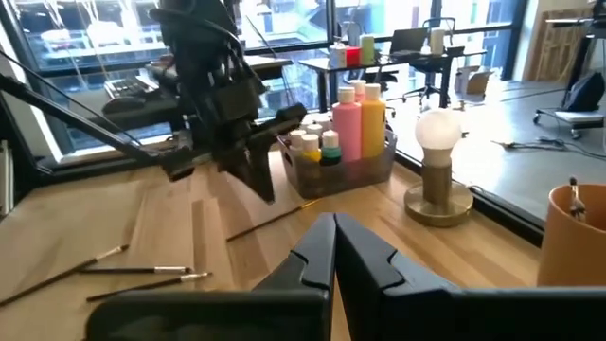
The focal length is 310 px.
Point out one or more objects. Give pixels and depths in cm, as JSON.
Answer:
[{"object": "white ball lamp", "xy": [437, 170], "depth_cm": 42.2}]

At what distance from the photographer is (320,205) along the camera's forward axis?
19.96 inches

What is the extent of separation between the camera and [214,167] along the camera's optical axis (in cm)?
67.2

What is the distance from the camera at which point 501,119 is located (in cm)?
330.1

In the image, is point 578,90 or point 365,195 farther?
point 578,90

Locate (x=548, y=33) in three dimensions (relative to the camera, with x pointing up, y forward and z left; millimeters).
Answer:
(1789, 3985, -3134)

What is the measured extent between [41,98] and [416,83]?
3791mm

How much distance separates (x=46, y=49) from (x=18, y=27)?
0.237 m

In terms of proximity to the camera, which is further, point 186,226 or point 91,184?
point 91,184

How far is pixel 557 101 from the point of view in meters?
3.694

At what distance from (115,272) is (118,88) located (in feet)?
3.348

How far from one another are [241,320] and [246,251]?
0.396 m

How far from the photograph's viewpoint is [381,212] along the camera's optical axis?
47.5cm

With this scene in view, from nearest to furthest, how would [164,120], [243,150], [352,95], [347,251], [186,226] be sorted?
[347,251] → [243,150] → [186,226] → [352,95] → [164,120]

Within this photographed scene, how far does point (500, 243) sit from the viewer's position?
1.286 feet

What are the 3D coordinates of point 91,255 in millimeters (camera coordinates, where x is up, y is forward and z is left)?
(-119, 425, 305)

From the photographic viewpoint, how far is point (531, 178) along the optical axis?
2.152 metres

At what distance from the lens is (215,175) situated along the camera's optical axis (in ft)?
2.086
